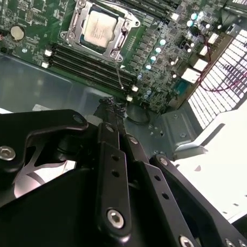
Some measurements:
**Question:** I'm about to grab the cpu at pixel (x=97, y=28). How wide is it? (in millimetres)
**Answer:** 39 millimeters

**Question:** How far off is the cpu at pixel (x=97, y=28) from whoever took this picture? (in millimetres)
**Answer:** 304 millimeters

